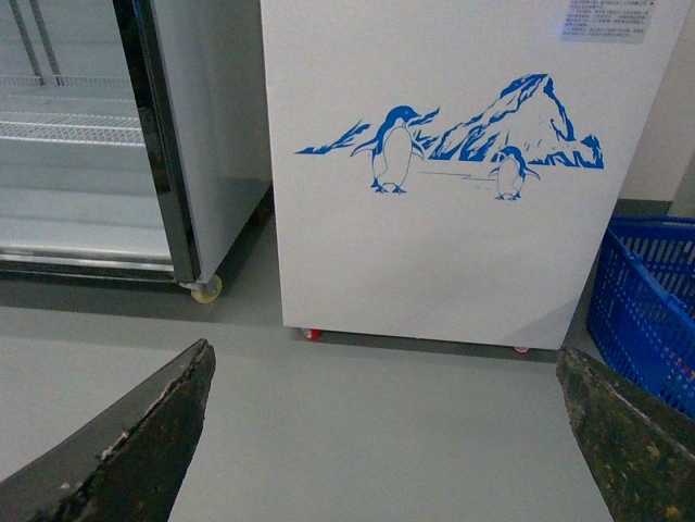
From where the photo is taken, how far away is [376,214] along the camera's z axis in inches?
26.15

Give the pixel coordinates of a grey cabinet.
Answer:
(207, 131)

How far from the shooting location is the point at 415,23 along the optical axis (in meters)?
0.526

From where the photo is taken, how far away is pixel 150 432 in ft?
0.239

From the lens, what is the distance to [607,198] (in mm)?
609

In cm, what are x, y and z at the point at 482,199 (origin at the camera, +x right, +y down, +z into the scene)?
(19.8, -9.8, 63.2)

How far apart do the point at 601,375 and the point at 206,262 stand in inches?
30.07

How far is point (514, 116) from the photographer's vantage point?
0.568 meters

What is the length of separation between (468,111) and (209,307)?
638mm

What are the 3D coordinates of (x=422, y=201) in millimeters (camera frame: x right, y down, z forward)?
(113, -96, 643)

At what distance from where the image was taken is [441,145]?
59.7cm

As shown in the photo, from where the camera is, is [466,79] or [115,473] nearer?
[115,473]

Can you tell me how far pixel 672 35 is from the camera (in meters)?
0.504

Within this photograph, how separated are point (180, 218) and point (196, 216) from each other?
0.030 metres

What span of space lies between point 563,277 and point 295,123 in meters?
0.478

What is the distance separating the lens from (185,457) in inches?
3.42

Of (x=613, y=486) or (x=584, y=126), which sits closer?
(x=613, y=486)

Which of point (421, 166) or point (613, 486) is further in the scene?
point (421, 166)
